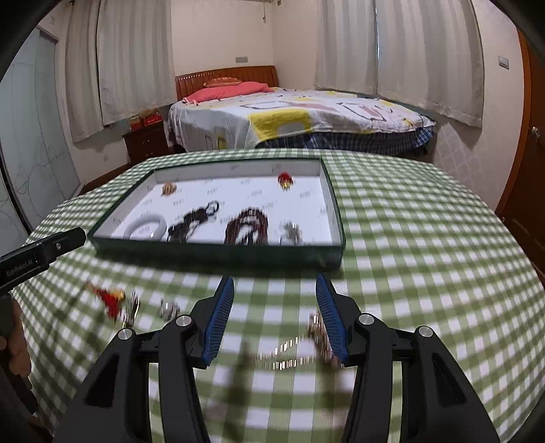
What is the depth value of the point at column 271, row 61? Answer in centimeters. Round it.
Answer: 227
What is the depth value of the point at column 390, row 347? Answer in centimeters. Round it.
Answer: 6
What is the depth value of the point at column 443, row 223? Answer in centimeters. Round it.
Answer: 24
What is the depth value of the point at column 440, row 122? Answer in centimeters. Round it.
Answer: 104
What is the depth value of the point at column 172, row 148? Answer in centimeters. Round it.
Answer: 218
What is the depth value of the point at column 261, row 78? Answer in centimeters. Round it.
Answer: 231
